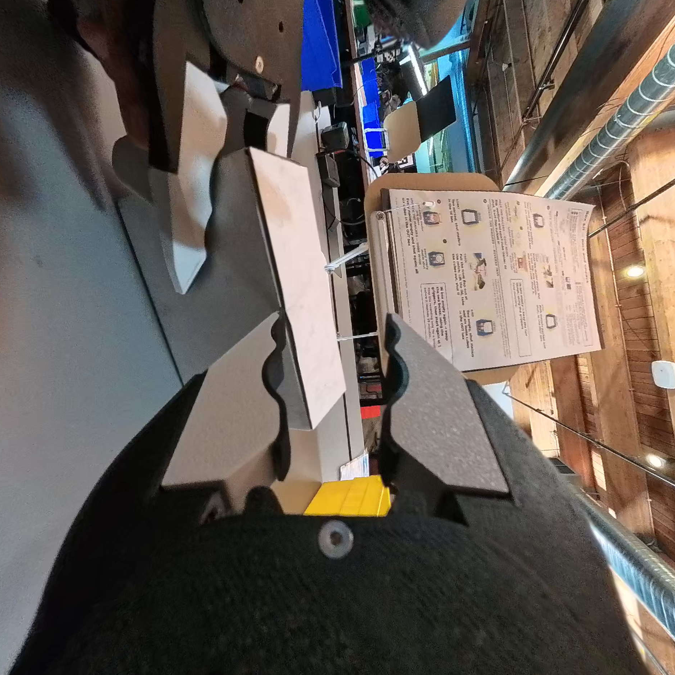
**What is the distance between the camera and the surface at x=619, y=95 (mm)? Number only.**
2635

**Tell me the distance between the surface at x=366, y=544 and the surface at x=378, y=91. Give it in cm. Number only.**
295.8

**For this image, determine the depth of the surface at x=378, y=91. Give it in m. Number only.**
2.259

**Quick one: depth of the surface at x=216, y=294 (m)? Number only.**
0.168

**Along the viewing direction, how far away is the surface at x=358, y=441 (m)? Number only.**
0.746

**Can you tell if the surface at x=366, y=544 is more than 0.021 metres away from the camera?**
Yes

